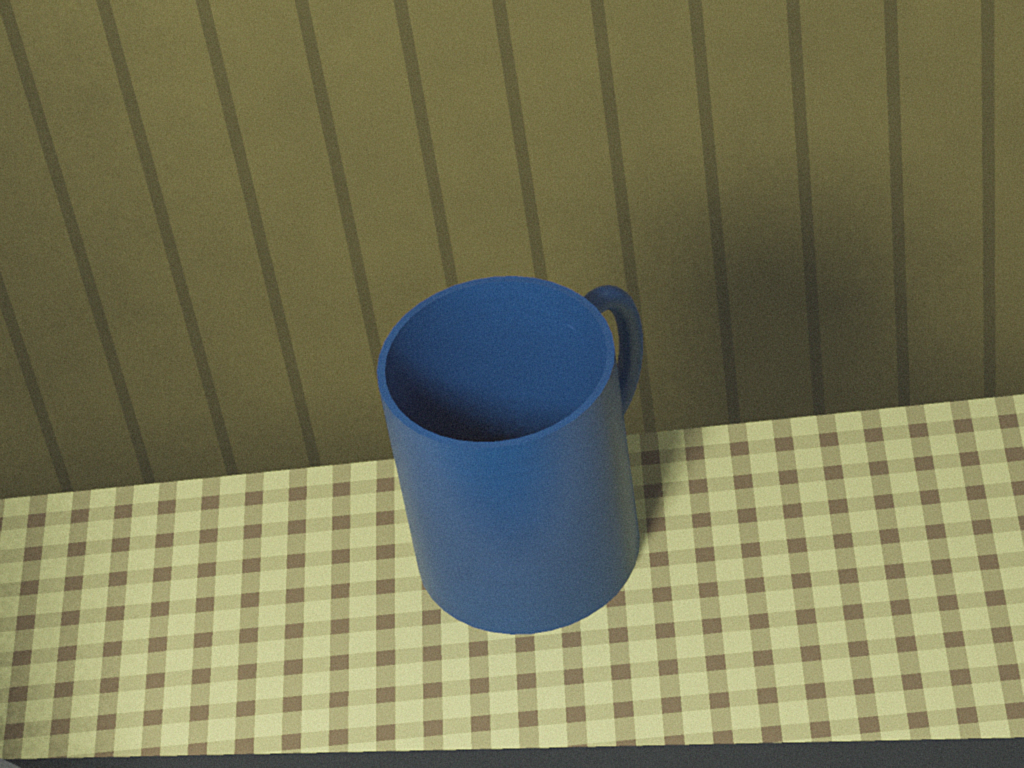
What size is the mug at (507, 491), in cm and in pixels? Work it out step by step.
Actual size ≈ 14.2 cm
Edge pixels: (505, 633), (511, 276)
Size in the image = √((511 - 505)² + (633 - 276)²) = 357 px
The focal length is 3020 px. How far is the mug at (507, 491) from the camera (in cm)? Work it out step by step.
Distance = focal length × actual size / size in the image = 3020 × 14.2 / 357 = 120.1 cm
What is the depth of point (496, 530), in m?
1.154
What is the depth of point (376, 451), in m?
1.743
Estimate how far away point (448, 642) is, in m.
1.201
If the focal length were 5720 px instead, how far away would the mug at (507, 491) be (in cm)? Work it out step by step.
Distance = focal length × actual size / size in the image = 5720 × 14.2 / 357 = 227.5 cm
